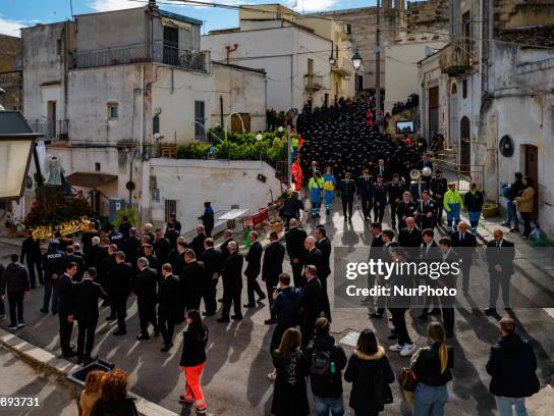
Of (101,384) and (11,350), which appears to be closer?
(101,384)

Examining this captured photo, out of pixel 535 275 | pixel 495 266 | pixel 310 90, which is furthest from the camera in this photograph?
pixel 310 90

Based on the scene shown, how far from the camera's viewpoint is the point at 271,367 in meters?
9.03

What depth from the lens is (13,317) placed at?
1167 cm

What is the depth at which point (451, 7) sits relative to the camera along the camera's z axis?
971 inches

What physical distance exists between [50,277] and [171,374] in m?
4.79

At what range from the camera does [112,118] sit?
25.8 meters

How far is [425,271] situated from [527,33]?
42.7ft

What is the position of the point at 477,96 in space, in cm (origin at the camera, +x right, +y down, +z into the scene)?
(782, -436, 2241)

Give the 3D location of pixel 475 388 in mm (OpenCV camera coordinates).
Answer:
(2748, 2508, 7956)

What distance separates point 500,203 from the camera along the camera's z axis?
18.6 m

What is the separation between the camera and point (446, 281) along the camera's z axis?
10448mm

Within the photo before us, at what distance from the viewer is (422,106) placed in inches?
1305

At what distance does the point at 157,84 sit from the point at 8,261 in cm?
970

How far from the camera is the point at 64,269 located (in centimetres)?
1241

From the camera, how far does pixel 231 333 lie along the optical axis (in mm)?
10502

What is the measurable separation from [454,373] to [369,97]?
39487mm

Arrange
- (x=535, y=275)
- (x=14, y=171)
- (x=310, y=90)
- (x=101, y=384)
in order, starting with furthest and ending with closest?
1. (x=310, y=90)
2. (x=535, y=275)
3. (x=101, y=384)
4. (x=14, y=171)

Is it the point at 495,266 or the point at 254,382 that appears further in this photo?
the point at 495,266

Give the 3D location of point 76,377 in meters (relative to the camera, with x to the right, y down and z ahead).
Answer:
(-2.51, 2.13, 7.21)

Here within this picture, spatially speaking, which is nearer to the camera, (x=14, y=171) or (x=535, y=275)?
(x=14, y=171)

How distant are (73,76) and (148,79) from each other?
16.0 feet

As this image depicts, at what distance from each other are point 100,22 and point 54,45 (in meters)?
2.95
